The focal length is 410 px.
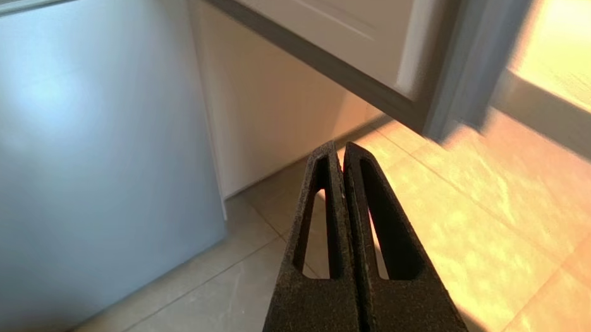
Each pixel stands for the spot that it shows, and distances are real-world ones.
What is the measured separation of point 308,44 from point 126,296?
946 millimetres

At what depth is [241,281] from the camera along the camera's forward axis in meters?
1.13

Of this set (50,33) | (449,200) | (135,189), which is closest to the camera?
(50,33)

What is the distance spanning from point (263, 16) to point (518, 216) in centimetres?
118.6

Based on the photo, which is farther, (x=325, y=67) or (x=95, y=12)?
(x=95, y=12)

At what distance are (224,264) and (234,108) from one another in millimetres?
448

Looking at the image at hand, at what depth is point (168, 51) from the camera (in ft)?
2.49

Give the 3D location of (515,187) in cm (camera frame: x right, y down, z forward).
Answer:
(76.0, 7.3, 138.9)

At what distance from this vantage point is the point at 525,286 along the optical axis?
44.44 inches

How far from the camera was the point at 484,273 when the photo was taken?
1158 millimetres

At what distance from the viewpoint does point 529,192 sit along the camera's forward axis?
4.498 ft

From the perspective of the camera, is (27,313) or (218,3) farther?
(27,313)

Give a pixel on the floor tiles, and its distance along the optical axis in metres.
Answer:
(502, 243), 1.230 metres

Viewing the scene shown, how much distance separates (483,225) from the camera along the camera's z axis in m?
1.28

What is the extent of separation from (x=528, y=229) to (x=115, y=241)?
3.909 ft

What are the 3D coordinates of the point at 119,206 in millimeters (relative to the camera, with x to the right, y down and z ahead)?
(-379, 86, 884)

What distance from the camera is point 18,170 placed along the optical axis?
0.70 metres

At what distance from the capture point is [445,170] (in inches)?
56.83
